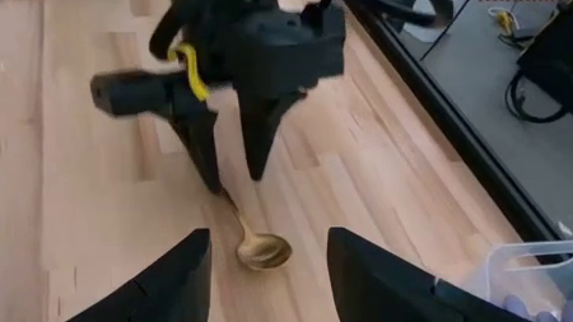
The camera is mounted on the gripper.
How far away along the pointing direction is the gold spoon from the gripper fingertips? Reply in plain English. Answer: Along where the gripper points, the separation between its tips and the gold spoon is 16.1 cm.
